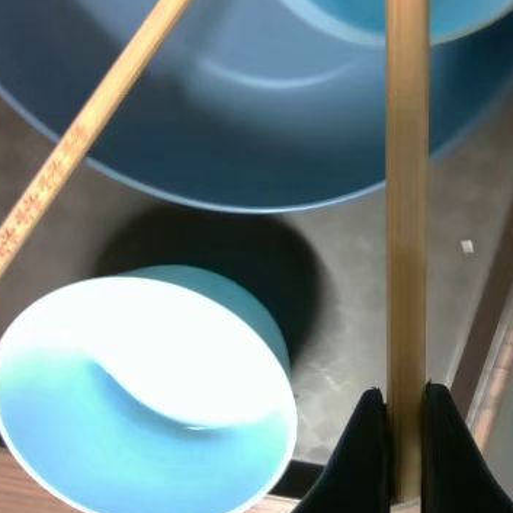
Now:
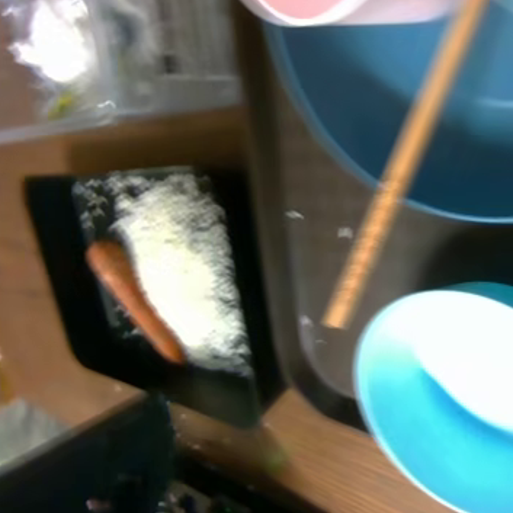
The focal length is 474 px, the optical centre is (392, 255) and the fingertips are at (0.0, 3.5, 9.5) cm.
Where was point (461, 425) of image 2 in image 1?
[137, 423]
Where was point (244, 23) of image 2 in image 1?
out of view
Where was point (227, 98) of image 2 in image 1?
out of view
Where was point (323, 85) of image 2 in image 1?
out of view
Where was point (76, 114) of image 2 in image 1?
out of view
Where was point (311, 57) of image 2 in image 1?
out of view
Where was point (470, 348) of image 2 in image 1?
[156, 338]
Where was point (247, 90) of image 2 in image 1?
out of view
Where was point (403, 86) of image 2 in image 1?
[119, 23]
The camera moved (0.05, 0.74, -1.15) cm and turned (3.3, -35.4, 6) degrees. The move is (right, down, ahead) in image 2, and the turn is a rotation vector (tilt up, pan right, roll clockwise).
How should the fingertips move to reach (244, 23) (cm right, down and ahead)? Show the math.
Same point in image 1: out of view, so can't triangulate
Estimated depth ≈ 26.6 cm
Right of the camera = (x - centre x) × depth / focal length = (244 - 392) × 26.6 / 474 = -8.3 cm
Down from the camera = (y - centre y) × depth / focal length = (23 - 255) × 26.6 / 474 = -13.0 cm
Offset = (right, down, depth) - fingertips = (-8.3, -13.0, 26.6) - (0.0, 3.5, 9.5) = (-8.3, -16.5, 17.1) cm
Would the fingertips close on that exact spot? no
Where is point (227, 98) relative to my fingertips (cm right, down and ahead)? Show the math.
Same point in image 1: out of view, so can't triangulate
Estimated depth ≈ 28.8 cm
Right of the camera = (x - centre x) × depth / focal length = (227 - 392) × 28.8 / 474 = -10.0 cm
Down from the camera = (y - centre y) × depth / focal length = (98 - 255) × 28.8 / 474 = -9.5 cm
Offset = (right, down, depth) - fingertips = (-10.0, -9.5, 28.8) - (0.0, 3.5, 9.5) = (-10.0, -13.0, 19.3) cm
Would the fingertips close on that exact spot? no
